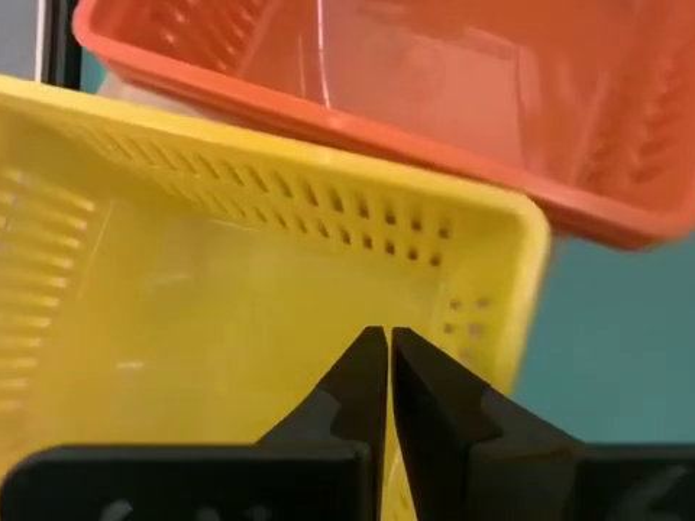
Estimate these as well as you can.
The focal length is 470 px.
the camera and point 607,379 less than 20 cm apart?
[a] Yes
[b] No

[b]

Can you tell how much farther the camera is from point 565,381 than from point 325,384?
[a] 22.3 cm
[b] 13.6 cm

[a]

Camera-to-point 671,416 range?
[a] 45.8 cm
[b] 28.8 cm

[b]

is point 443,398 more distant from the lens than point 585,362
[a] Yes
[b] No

[b]

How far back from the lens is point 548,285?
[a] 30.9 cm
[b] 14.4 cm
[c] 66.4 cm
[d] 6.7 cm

[a]

